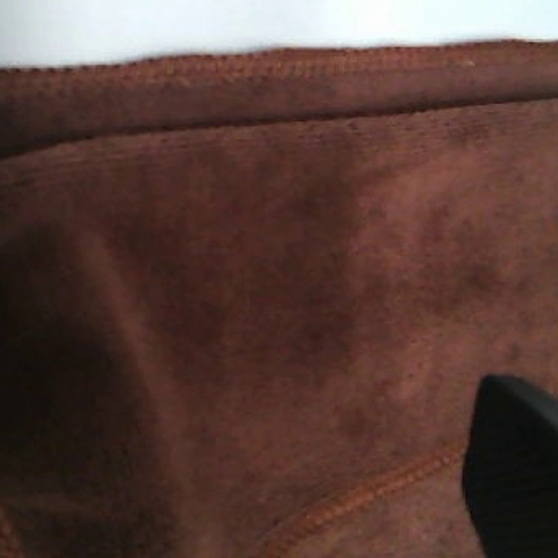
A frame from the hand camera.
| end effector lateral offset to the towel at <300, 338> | 0.9 inches right |
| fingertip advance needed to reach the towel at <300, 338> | 1.9 inches |
